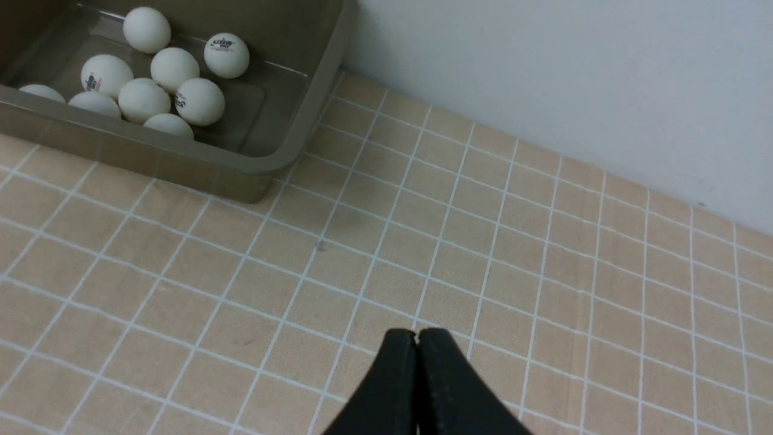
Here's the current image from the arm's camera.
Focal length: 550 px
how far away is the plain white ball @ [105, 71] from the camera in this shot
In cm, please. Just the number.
44.7
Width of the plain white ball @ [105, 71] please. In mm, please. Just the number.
38
